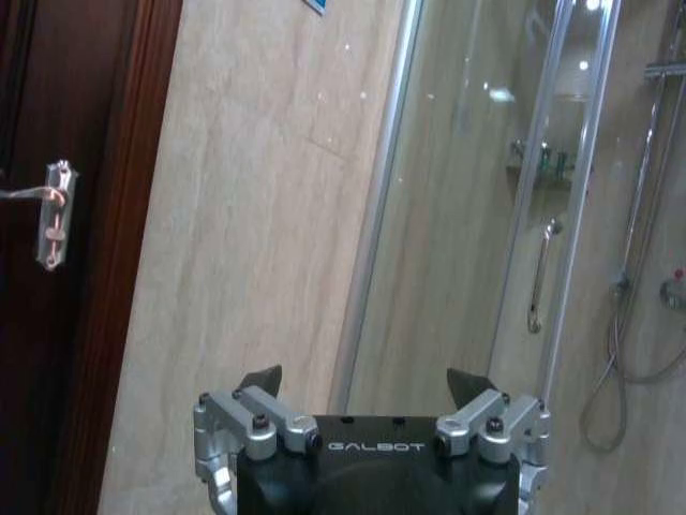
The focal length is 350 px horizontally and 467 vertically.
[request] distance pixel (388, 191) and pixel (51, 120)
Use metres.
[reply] Close to 0.671 m.
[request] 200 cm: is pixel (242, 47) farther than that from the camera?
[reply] no
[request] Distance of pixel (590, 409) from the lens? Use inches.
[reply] 47.5 in, roughly.
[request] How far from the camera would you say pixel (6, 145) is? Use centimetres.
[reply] Approximately 54.9 cm.
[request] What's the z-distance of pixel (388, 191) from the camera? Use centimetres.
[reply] It's about 88.8 cm away.
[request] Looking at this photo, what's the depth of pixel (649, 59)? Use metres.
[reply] Approximately 1.226 m.
